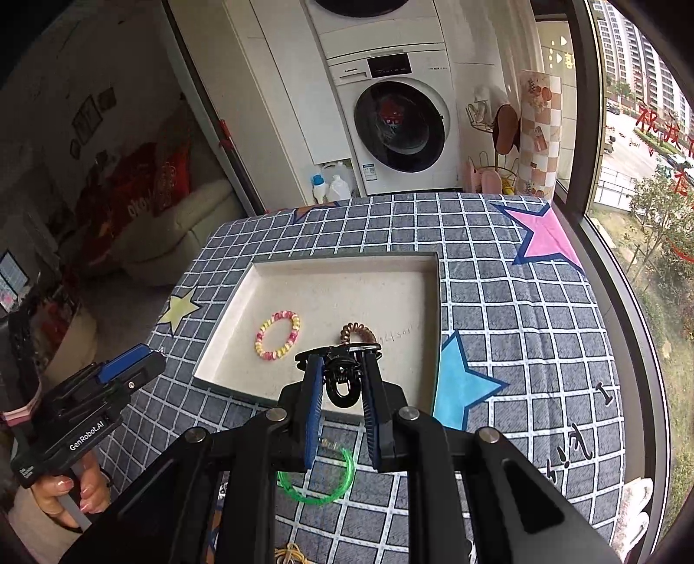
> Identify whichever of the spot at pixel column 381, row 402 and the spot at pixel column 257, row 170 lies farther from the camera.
spot at pixel column 257, row 170
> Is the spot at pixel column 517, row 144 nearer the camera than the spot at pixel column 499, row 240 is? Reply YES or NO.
NO
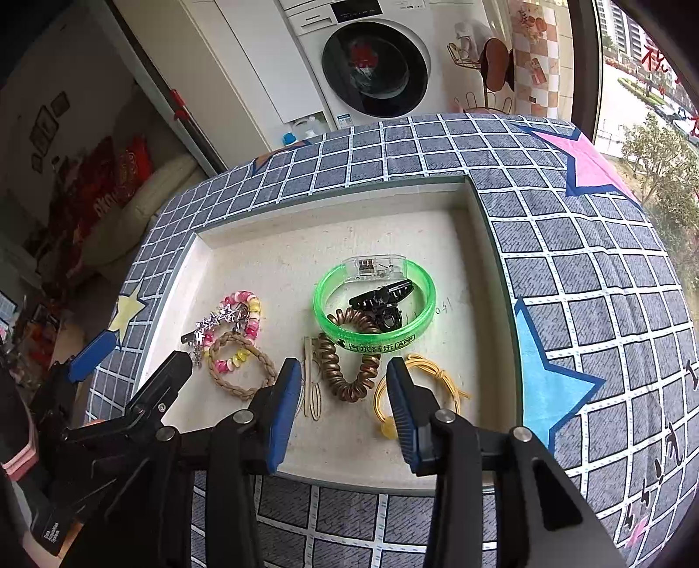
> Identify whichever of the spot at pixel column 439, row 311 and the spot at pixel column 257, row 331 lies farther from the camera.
spot at pixel column 257, row 331
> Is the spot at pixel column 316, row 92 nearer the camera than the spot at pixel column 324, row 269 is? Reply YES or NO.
NO
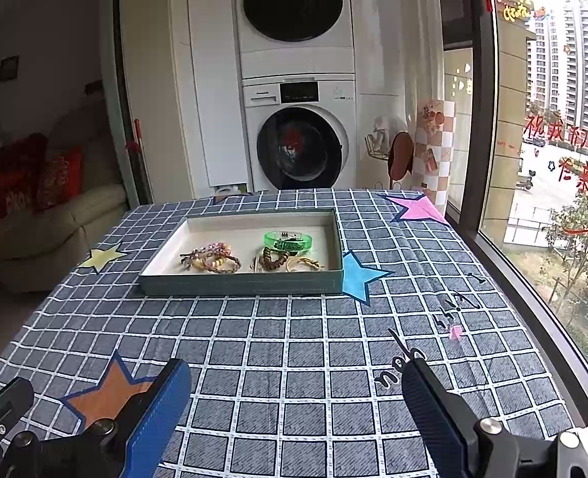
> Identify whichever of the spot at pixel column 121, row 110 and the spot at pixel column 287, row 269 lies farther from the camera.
spot at pixel column 121, row 110
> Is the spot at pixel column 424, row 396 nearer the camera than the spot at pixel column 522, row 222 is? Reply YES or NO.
YES
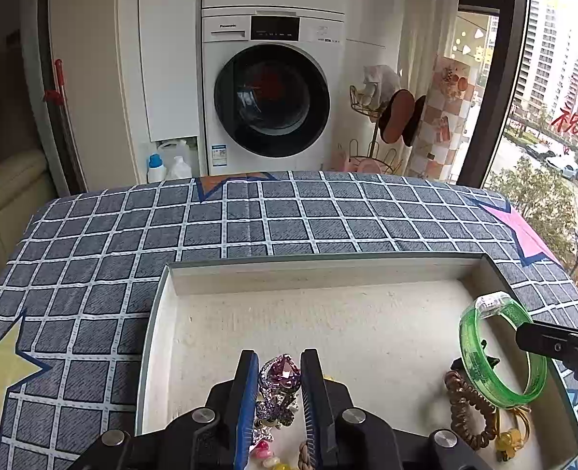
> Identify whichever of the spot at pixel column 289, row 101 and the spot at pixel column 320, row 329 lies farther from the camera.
spot at pixel column 289, row 101
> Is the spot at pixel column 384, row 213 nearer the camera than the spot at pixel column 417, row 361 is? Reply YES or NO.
NO
